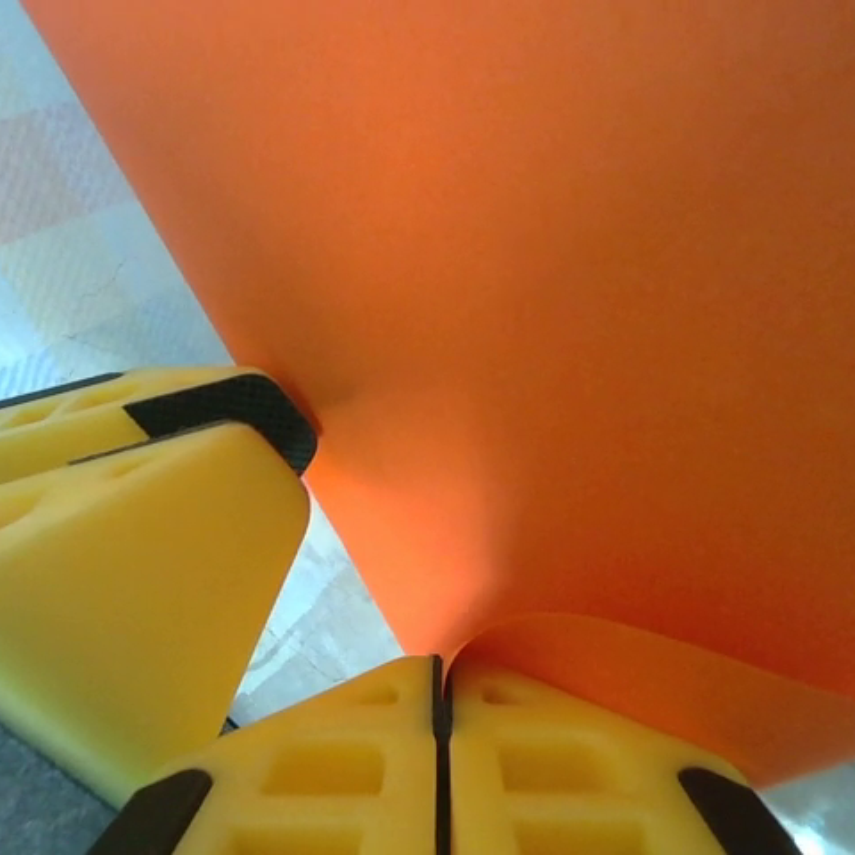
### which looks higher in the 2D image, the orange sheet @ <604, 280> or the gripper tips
The orange sheet @ <604, 280>.

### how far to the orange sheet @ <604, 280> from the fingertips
6.0 cm.

